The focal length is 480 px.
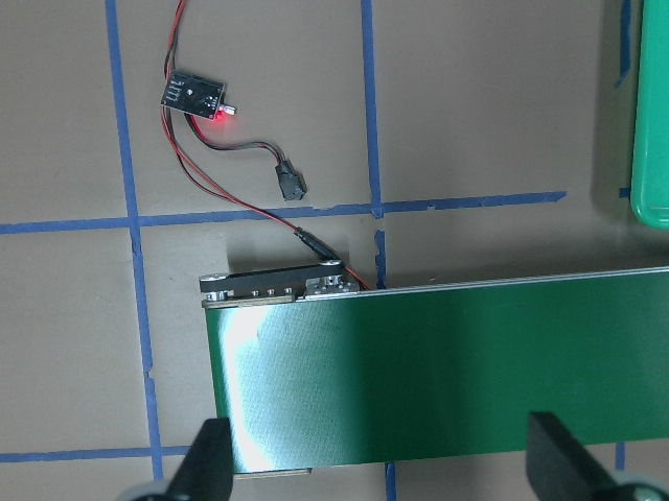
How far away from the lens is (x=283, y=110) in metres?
0.467

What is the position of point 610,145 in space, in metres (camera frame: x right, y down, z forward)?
(0.266, -0.102, 0.471)

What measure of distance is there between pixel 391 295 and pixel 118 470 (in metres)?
0.351

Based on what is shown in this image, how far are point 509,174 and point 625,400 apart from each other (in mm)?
229

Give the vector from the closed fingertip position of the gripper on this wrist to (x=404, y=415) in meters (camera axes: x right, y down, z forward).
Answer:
(0.045, 0.088, 0.264)

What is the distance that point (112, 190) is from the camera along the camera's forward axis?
0.475 metres

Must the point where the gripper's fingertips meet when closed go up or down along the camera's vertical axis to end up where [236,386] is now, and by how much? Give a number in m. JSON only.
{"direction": "down", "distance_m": 0.061}

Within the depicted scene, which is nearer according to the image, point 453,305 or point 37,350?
point 453,305

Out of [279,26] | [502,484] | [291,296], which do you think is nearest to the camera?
[291,296]

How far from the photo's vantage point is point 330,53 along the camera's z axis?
1.514 feet

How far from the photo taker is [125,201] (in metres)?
0.477

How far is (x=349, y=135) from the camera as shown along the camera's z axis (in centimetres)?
47.0

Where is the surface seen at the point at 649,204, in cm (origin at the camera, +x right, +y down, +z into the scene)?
(30.3, -4.5, 47.1)

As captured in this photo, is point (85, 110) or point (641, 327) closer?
point (641, 327)

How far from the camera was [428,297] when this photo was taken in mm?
413

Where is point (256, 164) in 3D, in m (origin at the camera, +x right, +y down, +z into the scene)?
(-0.081, -0.083, 0.473)

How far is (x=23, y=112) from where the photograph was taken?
467mm

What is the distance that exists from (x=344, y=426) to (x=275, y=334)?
0.335 ft

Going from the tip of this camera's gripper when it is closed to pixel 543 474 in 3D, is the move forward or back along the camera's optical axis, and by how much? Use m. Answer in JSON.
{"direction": "back", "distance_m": 0.027}

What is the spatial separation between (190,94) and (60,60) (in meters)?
0.137

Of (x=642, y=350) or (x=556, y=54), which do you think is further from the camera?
(x=556, y=54)

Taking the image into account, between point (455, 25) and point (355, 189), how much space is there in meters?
0.181

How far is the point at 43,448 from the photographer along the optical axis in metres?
0.505

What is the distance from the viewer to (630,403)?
424 millimetres

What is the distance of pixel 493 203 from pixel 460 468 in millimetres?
279

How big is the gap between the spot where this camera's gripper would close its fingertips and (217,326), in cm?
27.9

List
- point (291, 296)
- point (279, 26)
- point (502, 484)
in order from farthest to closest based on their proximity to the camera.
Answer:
point (502, 484), point (279, 26), point (291, 296)
